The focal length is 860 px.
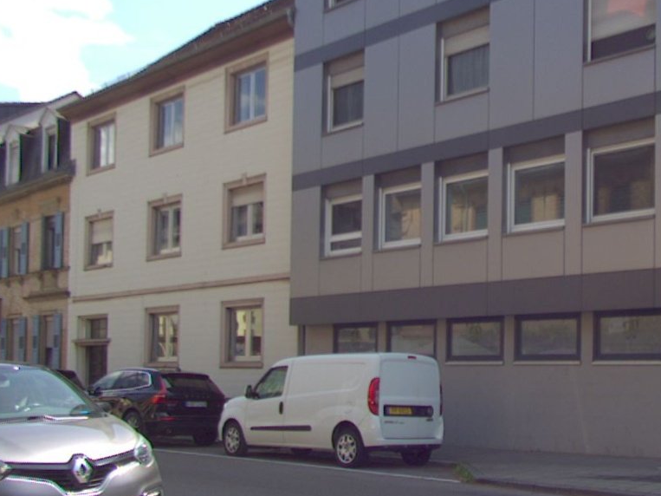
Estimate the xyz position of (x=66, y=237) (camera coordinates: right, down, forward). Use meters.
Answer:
(-8.67, -0.26, 30.80)

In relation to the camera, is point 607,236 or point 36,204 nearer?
point 607,236

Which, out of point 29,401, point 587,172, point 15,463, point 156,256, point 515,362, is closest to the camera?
point 15,463

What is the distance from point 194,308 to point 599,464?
45.2 feet

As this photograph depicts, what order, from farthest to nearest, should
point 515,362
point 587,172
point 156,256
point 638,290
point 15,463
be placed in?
point 156,256 > point 515,362 > point 587,172 > point 638,290 > point 15,463

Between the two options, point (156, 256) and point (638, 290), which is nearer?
point (638, 290)

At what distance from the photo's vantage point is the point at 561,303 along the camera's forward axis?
14.6 m

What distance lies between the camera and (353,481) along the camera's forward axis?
1204 cm

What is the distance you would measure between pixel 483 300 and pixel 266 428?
4573 millimetres

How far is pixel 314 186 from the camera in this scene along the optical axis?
2031 cm

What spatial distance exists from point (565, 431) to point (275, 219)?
974 cm

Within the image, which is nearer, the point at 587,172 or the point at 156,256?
the point at 587,172

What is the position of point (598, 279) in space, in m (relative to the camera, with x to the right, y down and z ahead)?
(4.51, 0.49, 14.14)

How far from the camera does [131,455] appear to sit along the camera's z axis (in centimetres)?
733

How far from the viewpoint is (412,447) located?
44.4 ft

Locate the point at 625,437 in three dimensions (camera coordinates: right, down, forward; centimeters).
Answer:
(498, 307, 1384)

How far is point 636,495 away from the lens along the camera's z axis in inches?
372

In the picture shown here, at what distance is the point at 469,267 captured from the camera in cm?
1634

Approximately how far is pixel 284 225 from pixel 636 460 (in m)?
10.9

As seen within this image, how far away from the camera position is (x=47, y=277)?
31309 millimetres

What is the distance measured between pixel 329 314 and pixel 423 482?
7925 millimetres

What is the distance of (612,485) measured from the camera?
10.3m

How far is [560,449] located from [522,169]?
505cm
